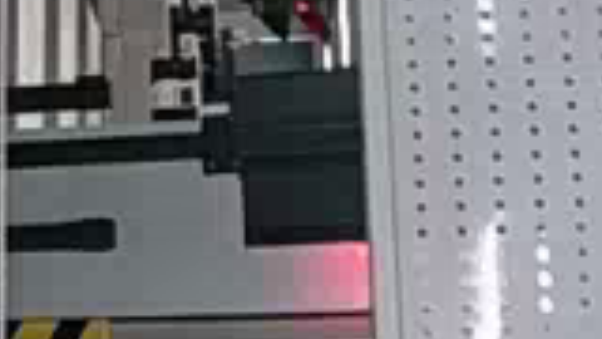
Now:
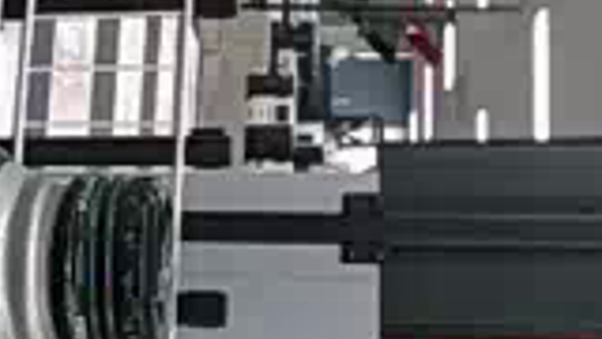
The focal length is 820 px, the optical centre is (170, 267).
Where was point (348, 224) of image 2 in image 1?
[207, 140]
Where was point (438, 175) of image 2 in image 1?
[284, 98]
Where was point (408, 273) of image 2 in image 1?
[265, 182]
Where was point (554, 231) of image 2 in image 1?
hidden
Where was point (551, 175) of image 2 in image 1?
hidden
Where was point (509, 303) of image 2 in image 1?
[347, 202]
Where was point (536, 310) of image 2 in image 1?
hidden
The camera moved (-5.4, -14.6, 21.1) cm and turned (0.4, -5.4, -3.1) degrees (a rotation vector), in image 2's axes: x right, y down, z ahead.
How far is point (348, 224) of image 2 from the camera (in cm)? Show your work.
Same point in image 1: (207, 140)
Lens distortion: small
Corrected for the turn = (207, 140) rotated by (-0.4, 5.4, 3.1) degrees = (292, 149)
Parallax in y = 149 - 224 = -75 px
Pixels from centre = 149 - 267 = -118 px
Depth = (focal length × move down - pixels from centre × move ahead) / parallax = (820 × (-14.6) - (-118) × 21.1) / (-75) = (-11972 - (-2489.8)) / (-75) = -9482.2 / (-75) = 126.4 cm
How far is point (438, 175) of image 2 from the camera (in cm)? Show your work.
Same point in image 1: (284, 98)
Lens distortion: small
Corrected for the turn = (284, 98) rotated by (-0.4, 5.4, 3.1) degrees = (373, 110)
Parallax in x = 373 - 438 = -65 px
Pixels from centre = 373 - 170 = 203 px
Depth = (focal length × move right - pixels from centre × move ahead) / parallax = (820 × (-5.4) - 203 × 21.1) / (-65) = (-4428 - 4283.3) / (-65) = -8711.3 / (-65) = 134.0 cm
